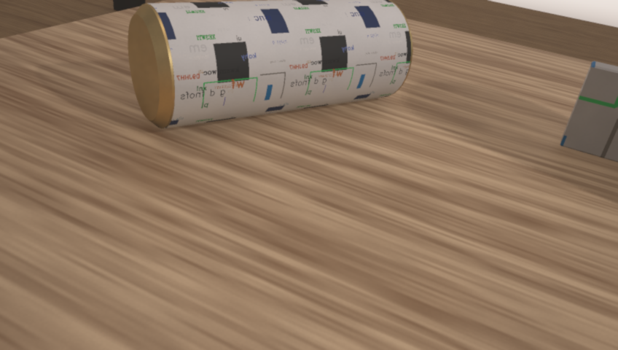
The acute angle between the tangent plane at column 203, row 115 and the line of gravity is 35°.
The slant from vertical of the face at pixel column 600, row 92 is 0°.
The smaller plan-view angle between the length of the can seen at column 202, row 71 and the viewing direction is 55°.
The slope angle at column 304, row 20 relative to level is 32°.
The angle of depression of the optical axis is 31°.
